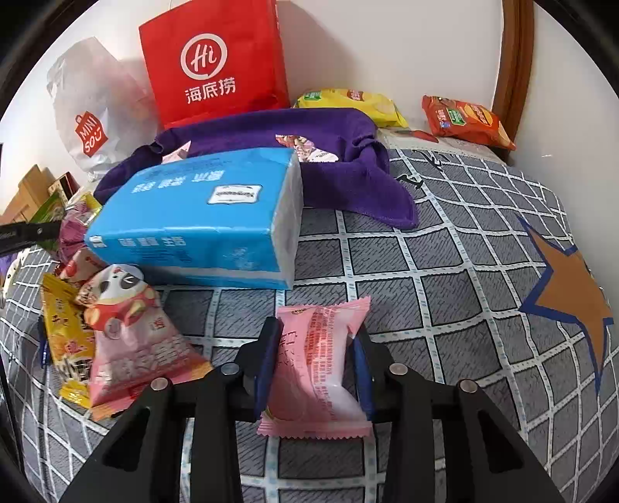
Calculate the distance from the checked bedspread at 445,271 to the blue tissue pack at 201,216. 15.0 centimetres
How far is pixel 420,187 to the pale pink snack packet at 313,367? 18.8 centimetres
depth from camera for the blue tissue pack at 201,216 10.7 centimetres
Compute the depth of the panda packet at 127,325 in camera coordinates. 8.6 centimetres
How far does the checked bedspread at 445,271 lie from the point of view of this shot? 14.3 centimetres
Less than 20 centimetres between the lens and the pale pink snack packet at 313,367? yes
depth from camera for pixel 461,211 18.3 centimetres
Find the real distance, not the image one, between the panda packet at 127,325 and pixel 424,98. 54.3 centimetres
